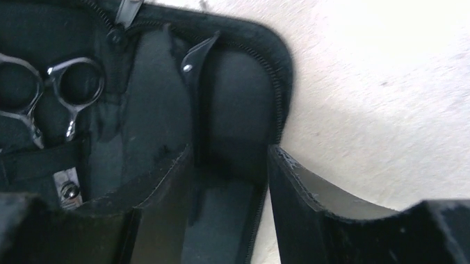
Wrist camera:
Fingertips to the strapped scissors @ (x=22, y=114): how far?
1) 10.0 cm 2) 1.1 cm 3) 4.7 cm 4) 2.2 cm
1
